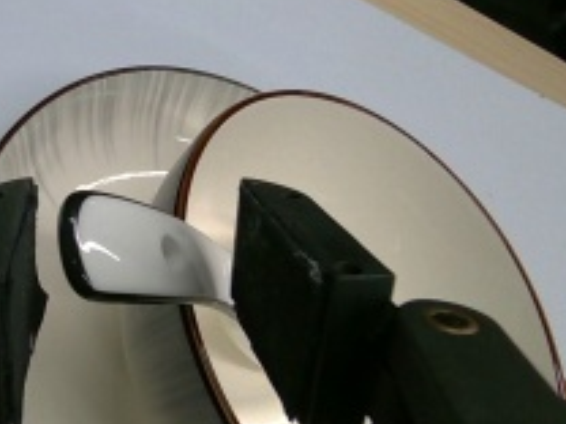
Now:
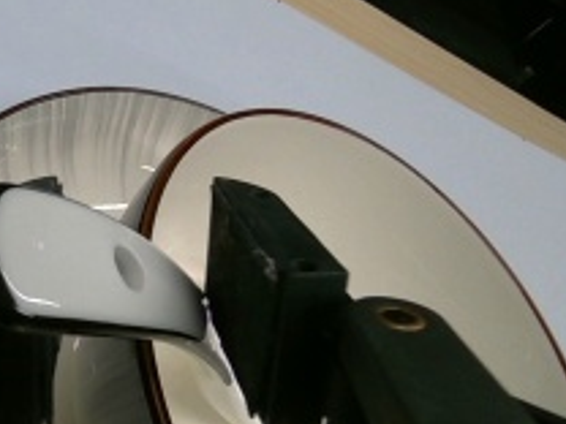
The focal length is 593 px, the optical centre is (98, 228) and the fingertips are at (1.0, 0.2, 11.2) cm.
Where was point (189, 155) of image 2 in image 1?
[217, 135]
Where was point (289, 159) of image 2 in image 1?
[307, 133]
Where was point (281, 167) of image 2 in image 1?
[300, 140]
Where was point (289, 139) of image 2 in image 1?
[306, 117]
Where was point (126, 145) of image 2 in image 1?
[158, 118]
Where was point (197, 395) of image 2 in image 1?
[227, 341]
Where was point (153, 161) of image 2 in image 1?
[183, 132]
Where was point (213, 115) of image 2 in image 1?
[239, 91]
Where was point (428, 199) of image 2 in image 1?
[440, 180]
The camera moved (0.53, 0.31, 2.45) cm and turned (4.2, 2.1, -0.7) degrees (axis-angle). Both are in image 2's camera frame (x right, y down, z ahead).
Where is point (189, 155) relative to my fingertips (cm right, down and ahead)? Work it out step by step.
Same point in image 1: (217, 135)
Lens distortion: small
With the camera's turn undone = (217, 135) rotated by (-4.2, -2.1, 0.7) degrees = (194, 181)
Parallax in y = 181 - 155 = 26 px
Pixels from centre = 181 - 228 = -47 px
Depth = (focal length × move down - pixels from centre × move ahead) / parallax = (593 × 0.31 - (-47) × 2.45) / 26 = (183.83 - (-115.15)) / 26 = 298.98 / 26 = 11.5 cm
Right of the camera = (x - centre x) × depth / focal length = (189 - 98) × 11.5 / 593 = 1.8 cm
Down from the camera = (y - centre y) × depth / focal length = (155 - 228) × 11.5 / 593 = -1.4 cm
From the fingertips = (right, down, depth) - fingertips = (1.8, -1.4, 11.5) - (1.0, 0.2, 11.2) = (0.8, -1.6, 0.3) cm
If I closed now, would that point be between the fingertips? maybe
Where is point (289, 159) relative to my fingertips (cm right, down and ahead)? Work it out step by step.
Same point in image 1: (307, 133)
Lens distortion: small
With the camera's turn undone = (307, 133) rotated by (-4.2, -2.1, 0.7) degrees = (282, 180)
Parallax in y = 180 - 159 = 21 px
Pixels from centre = 180 - 228 = -48 px
Depth = (focal length × move down - pixels from centre × move ahead) / parallax = (593 × 0.31 - (-48) × 2.45) / 21 = (183.83 - (-117.6)) / 21 = 301.43 / 21 = 14.4 cm
Right of the camera = (x - centre x) × depth / focal length = (289 - 98) × 14.4 / 593 = 4.6 cm
Down from the camera = (y - centre y) × depth / focal length = (159 - 228) × 14.4 / 593 = -1.7 cm
From the fingertips = (right, down, depth) - fingertips = (4.6, -1.7, 14.4) - (1.0, 0.2, 11.2) = (3.6, -1.9, 3.2) cm
If I closed now, would that point be between the fingertips? no
